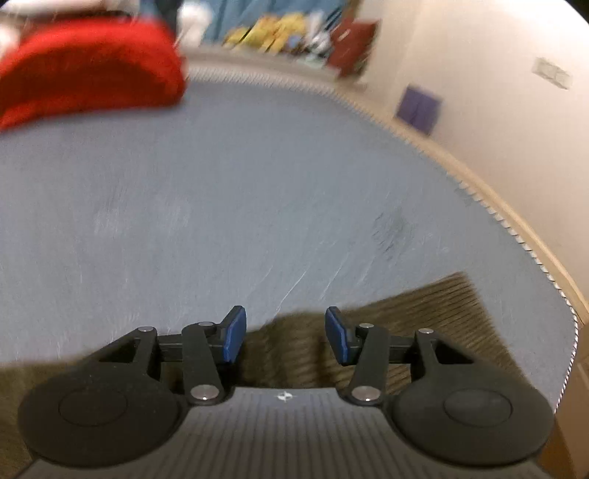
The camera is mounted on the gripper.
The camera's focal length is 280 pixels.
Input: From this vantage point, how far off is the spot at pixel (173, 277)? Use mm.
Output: 269mm
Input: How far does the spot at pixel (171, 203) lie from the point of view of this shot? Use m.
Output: 0.356m
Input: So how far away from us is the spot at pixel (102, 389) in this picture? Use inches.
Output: 2.0in
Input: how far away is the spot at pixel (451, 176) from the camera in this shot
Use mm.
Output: 817mm
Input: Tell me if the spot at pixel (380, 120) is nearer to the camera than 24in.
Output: no
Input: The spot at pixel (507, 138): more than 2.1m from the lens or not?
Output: no
